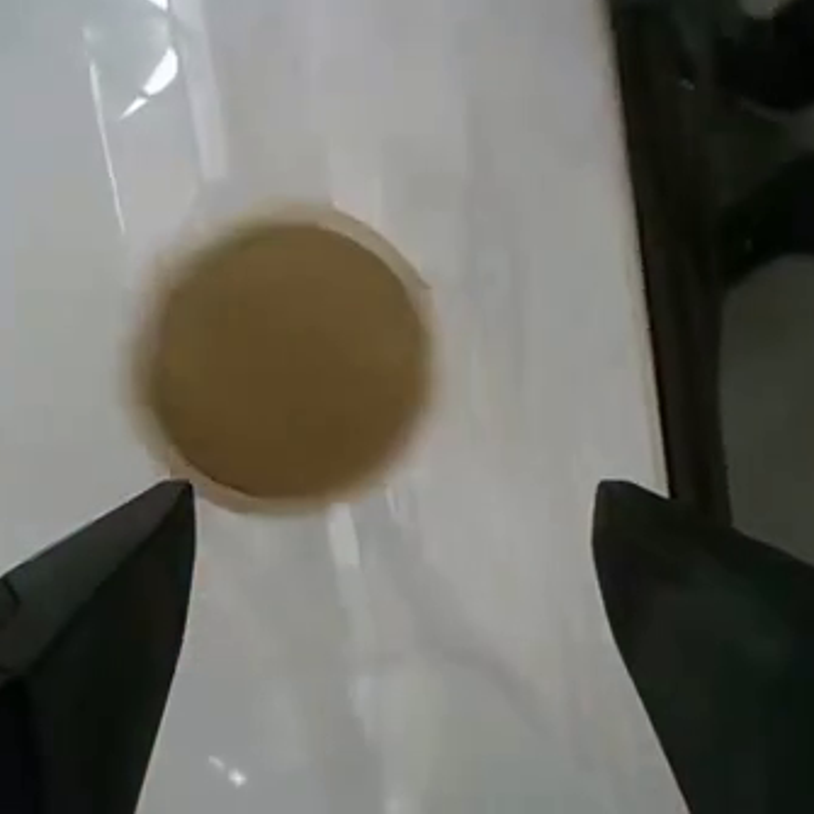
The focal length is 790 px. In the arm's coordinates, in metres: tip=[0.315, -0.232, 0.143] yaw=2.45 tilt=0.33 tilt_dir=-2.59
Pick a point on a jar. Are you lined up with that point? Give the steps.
Jar: at (287, 363)
Going straight down, the gripper lands at: (362, 477)
Gap right in the image ≈ -0.015 m
Gap up in the image ≈ 0.021 m
Image right, in the arm's axes = (cos(yaw), sin(yaw)) = (cos(2.45), sin(2.45)) = (-0.770, 0.638)
Image up, in the arm's axes = (-sin(yaw), cos(yaw)) = (-0.638, -0.770)
Move = gap right · image right + gap up · image up = -0.015 · (-0.770, 0.638) + 0.021 · (-0.638, -0.770) = (-0.002, -0.026) m
Goal = tip + move = (0.315, -0.232) + (-0.002, -0.026) = (0.313, -0.258) m
Length of the move = √((-0.002)² + (-0.026)²) = 0.026 m
Lined up (within 0.02 m)? 0.026 ≥ 0.02, so no
